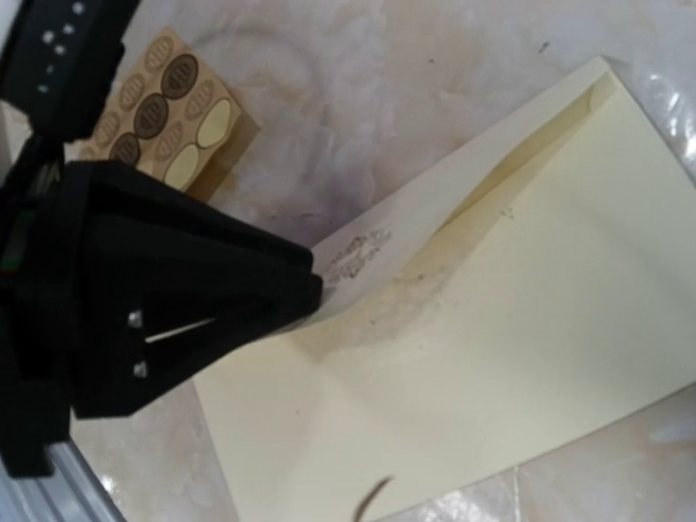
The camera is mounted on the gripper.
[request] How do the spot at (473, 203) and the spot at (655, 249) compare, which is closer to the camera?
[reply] the spot at (655, 249)
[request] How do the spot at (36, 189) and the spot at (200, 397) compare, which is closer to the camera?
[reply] the spot at (36, 189)
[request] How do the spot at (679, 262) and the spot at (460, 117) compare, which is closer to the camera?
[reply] the spot at (679, 262)
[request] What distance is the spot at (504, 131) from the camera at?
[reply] ~19.4 centimeters
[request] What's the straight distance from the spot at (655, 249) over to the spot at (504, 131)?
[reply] ~6.8 centimeters
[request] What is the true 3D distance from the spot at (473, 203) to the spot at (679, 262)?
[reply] ~7.3 centimeters
